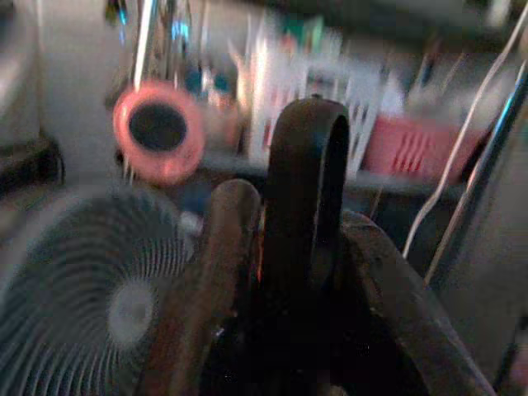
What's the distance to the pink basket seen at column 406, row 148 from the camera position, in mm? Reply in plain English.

Looking through the camera, the pink basket seen at column 406, row 148 is about 676 millimetres away.

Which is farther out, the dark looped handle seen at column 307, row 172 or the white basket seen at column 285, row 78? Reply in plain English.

Comparing the white basket seen at column 285, row 78 and the dark looped handle seen at column 307, row 172, the more distant object is the white basket.

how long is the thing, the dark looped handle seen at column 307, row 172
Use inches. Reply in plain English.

The longest measurement of the dark looped handle seen at column 307, row 172 is around 1.6 inches.

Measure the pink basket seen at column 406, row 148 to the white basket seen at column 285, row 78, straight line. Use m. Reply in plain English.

The real-world distance between the pink basket seen at column 406, row 148 and the white basket seen at column 285, row 78 is approximately 0.312 metres.

